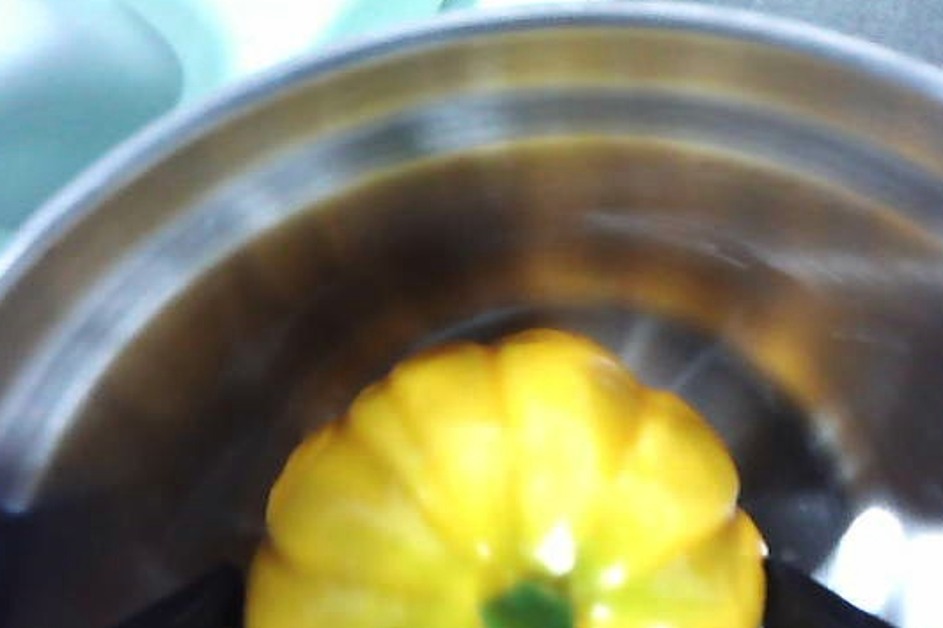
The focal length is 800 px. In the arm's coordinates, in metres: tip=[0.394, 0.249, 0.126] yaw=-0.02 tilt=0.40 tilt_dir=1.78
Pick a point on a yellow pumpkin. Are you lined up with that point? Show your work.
Yellow pumpkin: pixel (506, 506)
Spot straight below the gripper: (508, 588)
Error right in the picture ~ 0.002 m
Error up in the picture ~ 0.015 m
Picture right, in the arm's axes = (cos(yaw), sin(yaw)) = (cos(-0.02), sin(-0.02)) = (1.000, -0.020)
Picture up, in the arm's axes = (-sin(yaw), cos(yaw)) = (0.020, 1.000)
Move = error right * picture right + error up * picture up = 0.002 * (1.000, -0.020) + 0.015 * (0.020, 1.000) = (0.002, 0.015) m
Goal = tip + move = (0.394, 0.249) + (0.002, 0.015) = (0.396, 0.264) m
Distance to move = sqrt(0.002**2 + 0.015**2) = 0.015 m
Lined up (within 0.02 m)? 0.015 < 0.02, so yes
